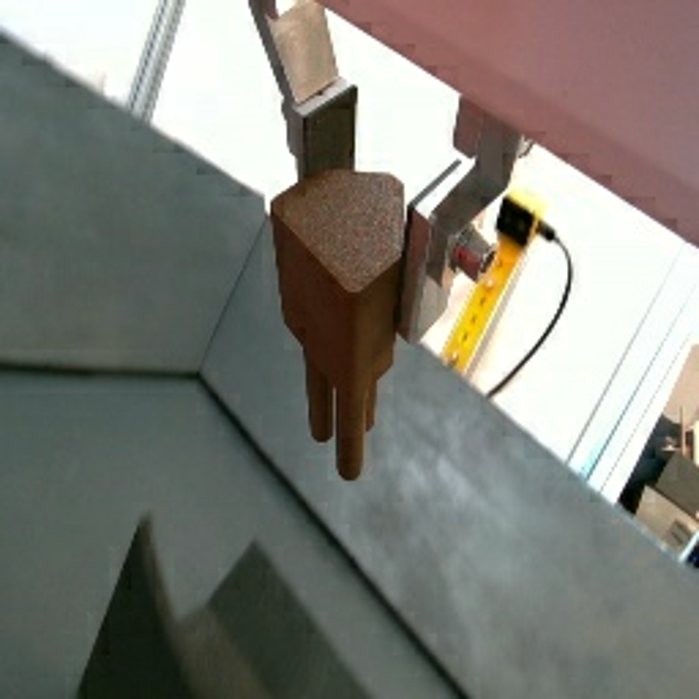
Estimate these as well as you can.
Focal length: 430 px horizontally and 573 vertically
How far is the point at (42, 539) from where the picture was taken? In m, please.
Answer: I'd estimate 0.240m.
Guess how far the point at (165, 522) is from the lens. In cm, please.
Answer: Looks like 30.2cm.
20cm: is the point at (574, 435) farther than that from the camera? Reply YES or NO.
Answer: YES
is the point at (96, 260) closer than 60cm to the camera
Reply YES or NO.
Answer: YES
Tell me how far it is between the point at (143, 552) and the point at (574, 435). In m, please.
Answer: 0.485m
